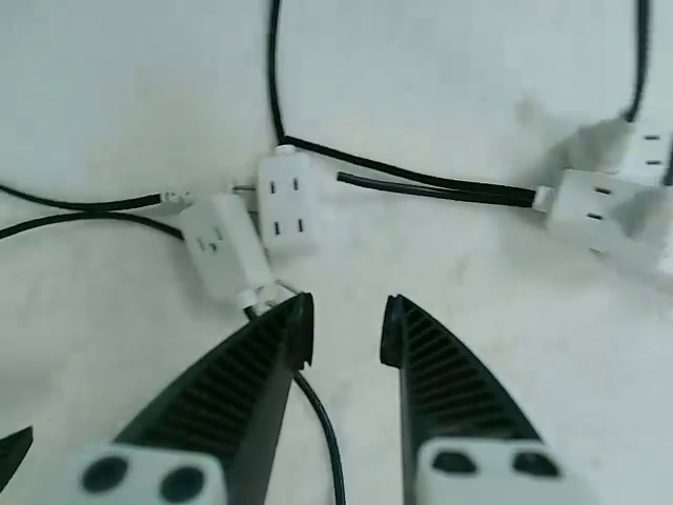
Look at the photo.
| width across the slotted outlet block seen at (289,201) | 2.9 centimetres |
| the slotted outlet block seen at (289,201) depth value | 23.1 centimetres |
